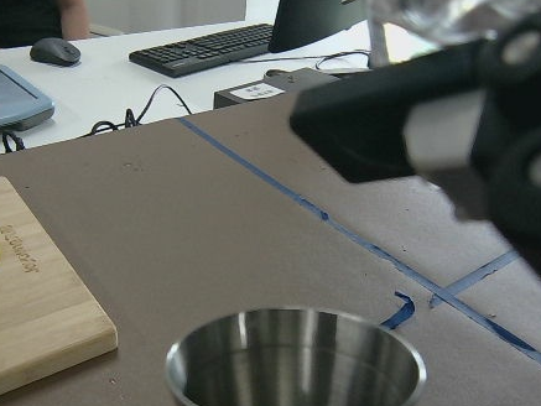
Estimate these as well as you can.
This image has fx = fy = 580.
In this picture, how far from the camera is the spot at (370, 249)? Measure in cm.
Roughly 50.4 centimetres from the viewpoint.
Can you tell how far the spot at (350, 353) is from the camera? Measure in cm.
About 13.8 centimetres.
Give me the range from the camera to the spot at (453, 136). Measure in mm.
The camera is 86 millimetres from the spot at (453, 136).
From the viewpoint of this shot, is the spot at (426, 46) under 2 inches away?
no
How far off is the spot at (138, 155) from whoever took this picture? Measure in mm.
614 millimetres from the camera.
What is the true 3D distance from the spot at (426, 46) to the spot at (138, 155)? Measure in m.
Estimated: 0.538 metres.
